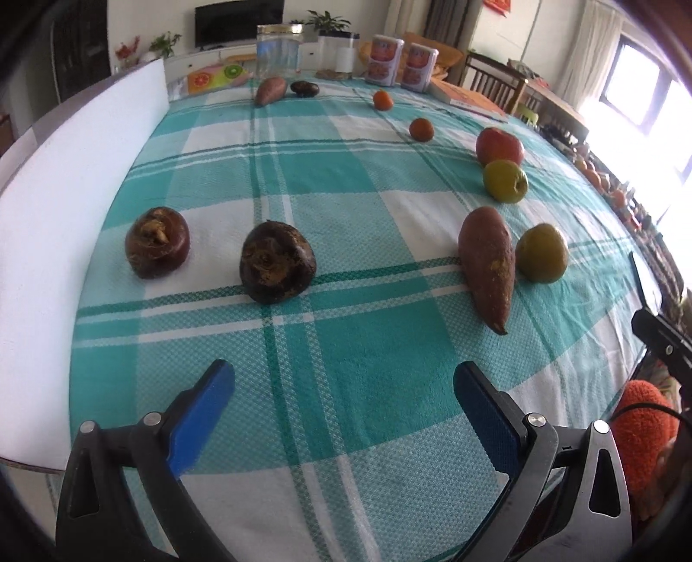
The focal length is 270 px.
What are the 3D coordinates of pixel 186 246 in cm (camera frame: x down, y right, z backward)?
(-2.4, -9.6, -14.2)

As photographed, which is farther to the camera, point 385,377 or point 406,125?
point 406,125

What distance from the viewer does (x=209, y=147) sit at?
0.23 m

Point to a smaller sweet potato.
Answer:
(270, 90)

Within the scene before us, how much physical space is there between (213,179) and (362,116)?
0.23m

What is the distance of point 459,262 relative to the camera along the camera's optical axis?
7.06 inches

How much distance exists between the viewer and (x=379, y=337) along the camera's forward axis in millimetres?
141

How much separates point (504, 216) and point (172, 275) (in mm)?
289

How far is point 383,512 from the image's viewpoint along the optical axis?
0.295ft

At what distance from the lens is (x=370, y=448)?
0.354 ft

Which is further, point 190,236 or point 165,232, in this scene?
point 190,236

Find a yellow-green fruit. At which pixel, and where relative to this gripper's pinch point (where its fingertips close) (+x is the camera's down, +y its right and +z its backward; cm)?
[542,253], offset (-5.9, 15.1, -2.9)

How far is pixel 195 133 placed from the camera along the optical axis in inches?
9.66

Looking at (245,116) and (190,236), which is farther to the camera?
(245,116)

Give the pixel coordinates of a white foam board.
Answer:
(65,208)

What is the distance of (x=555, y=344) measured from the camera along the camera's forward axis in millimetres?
150

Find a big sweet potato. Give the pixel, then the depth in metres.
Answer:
[488,265], 0.146 metres

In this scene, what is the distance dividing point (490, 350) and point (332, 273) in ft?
0.36

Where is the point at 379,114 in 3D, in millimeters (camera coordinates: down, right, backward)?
(-249, 54, -327)

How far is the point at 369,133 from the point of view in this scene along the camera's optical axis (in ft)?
0.92

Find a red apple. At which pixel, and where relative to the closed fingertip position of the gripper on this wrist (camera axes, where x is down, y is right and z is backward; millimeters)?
[499, 145], offset (-206, 190, -119)

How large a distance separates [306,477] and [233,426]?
0.133 feet
